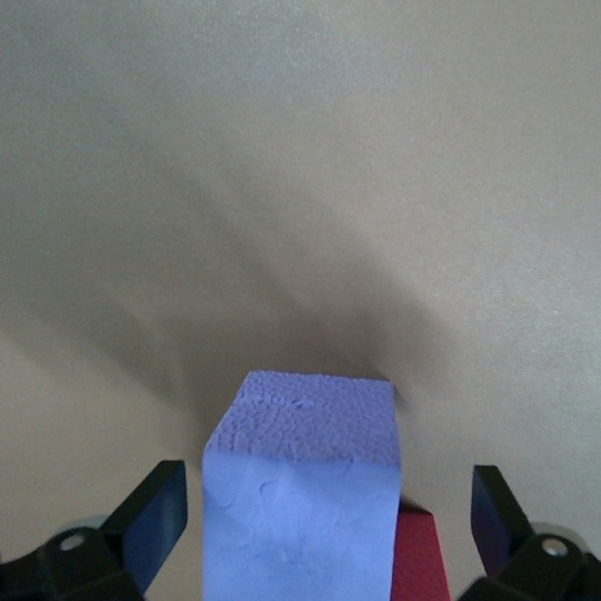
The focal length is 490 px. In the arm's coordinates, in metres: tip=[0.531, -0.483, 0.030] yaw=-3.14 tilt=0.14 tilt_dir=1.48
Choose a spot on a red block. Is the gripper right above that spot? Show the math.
Red block: pixel (421, 559)
Where the gripper would land: (330, 489)
Error right in the picture ≈ 0.032 m
Error up in the picture ≈ -0.035 m
Picture right, in the arm's axes = (cos(yaw), sin(yaw)) = (cos(-3.14), sin(-3.14)) = (-1.000, -0.002)
Picture up, in the arm's axes = (-sin(yaw), cos(yaw)) = (0.002, -1.000)
Move = error right · picture right + error up · picture up = 0.032 · (-1.000, -0.002) + (-0.035) · (0.002, -1.000) = (-0.032, 0.035) m
New position = tip + move = (0.531, -0.483) + (-0.032, 0.035) = (0.499, -0.448) m
Distance to move = √((-0.032)² + 0.035²) = 0.047 m
Lined up (within 0.02 m)? 0.047 ≥ 0.02, so no
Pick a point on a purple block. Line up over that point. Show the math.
Purple block: pixel (308, 490)
Where the gripper would land: (330, 489)
Error right in the picture ≈ -0.004 m
Error up in the picture ≈ 0.016 m
Picture right, in the arm's axes = (cos(yaw), sin(yaw)) = (cos(-3.14), sin(-3.14)) = (-1.000, -0.002)
Picture up, in the arm's axes = (-sin(yaw), cos(yaw)) = (0.002, -1.000)
Move = error right · picture right + error up · picture up = -0.004 · (-1.000, -0.002) + 0.016 · (0.002, -1.000) = (0.004, -0.016) m
New position = tip + move = (0.531, -0.483) + (0.004, -0.016) = (0.535, -0.499) m
Distance to move = √(0.004² + (-0.016)²) = 0.016 m
Lined up before the move (within 0.02 m)? 0.016 < 0.02, so yes
